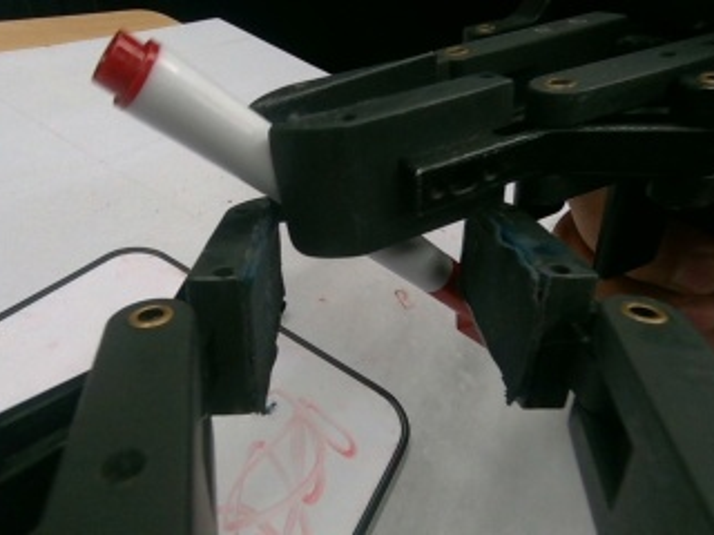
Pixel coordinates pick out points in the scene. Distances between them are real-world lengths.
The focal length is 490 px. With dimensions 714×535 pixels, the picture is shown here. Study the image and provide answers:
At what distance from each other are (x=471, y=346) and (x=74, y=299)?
0.190 meters

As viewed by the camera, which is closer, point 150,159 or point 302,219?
point 302,219

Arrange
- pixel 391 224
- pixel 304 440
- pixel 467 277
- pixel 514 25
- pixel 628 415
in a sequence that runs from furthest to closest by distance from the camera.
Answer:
pixel 304 440, pixel 514 25, pixel 467 277, pixel 391 224, pixel 628 415

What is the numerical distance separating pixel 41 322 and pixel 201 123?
157mm

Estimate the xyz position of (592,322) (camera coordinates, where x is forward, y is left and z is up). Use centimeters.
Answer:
(7.8, -3.8, -0.9)

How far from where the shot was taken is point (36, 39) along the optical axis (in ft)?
1.292

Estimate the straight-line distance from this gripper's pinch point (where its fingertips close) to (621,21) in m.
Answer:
0.083

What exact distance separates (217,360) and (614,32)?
0.388ft

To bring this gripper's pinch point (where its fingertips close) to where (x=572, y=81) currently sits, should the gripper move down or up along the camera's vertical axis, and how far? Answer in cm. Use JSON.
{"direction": "up", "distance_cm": 2.7}

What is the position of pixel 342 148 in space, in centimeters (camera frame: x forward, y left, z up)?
(7.4, 0.2, 1.8)

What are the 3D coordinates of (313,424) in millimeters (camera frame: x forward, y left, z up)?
(190, 17, -62)

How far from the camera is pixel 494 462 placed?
0.671 ft

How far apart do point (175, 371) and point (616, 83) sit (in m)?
0.083

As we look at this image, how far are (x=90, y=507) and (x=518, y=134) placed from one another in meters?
0.079

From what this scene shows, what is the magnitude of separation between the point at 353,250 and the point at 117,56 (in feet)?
0.156

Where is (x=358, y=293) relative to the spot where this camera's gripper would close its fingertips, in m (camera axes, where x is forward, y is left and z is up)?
(0.153, 0.002, -0.018)

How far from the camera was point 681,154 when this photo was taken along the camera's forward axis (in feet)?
0.267

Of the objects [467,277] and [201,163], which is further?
[201,163]

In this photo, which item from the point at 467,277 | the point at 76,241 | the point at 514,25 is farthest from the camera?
the point at 76,241

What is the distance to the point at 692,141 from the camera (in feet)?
0.265

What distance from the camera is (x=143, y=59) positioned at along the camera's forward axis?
0.074m

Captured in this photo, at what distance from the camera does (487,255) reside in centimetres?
9.2

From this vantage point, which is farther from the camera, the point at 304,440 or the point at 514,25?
the point at 304,440

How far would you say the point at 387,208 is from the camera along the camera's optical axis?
0.267 ft

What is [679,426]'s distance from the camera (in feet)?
0.177

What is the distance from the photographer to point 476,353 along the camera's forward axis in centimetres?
25.2

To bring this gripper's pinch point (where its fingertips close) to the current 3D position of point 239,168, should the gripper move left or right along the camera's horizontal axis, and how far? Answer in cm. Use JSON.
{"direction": "left", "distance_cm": 2.3}
